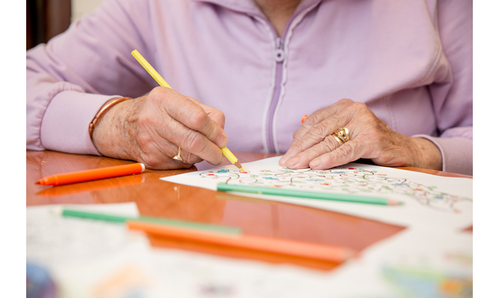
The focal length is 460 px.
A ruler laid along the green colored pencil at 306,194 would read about fifteen centimetres.
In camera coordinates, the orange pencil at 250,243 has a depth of twenty-nine centimetres.
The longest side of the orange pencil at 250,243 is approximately fourteen centimetres.
